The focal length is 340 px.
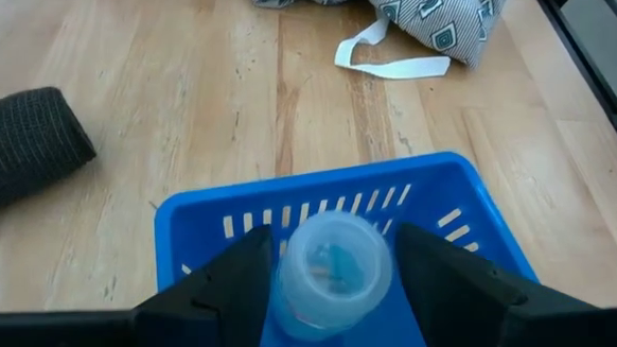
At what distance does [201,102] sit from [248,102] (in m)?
0.027

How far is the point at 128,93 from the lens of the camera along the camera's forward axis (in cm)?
19.3

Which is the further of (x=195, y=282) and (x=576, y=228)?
(x=576, y=228)

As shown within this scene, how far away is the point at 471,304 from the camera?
67 mm

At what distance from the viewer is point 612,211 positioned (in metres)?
0.196

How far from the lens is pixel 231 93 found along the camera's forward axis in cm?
20.3

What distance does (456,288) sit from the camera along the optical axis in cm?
7.2

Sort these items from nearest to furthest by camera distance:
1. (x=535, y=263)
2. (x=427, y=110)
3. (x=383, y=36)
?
(x=535, y=263) → (x=427, y=110) → (x=383, y=36)

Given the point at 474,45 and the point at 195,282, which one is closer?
the point at 195,282

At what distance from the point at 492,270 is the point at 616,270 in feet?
0.530

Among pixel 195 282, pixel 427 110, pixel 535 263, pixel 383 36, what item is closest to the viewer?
pixel 195 282

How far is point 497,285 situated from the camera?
0.065m

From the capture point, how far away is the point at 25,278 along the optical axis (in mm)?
138

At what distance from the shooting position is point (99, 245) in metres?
0.149

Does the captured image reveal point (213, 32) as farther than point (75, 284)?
Yes

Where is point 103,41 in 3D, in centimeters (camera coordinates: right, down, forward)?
(-12.8, -8.2, 21.1)

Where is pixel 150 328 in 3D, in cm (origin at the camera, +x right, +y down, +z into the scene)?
(-1.7, 1.7, 3.7)

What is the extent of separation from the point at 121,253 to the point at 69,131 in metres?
0.057

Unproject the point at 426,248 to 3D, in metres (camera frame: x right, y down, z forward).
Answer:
(0.029, 0.019, 0.085)

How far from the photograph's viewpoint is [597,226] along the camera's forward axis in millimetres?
190

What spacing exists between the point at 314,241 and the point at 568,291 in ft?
0.480

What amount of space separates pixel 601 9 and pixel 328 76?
284 mm

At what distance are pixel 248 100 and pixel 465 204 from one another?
13.2 centimetres
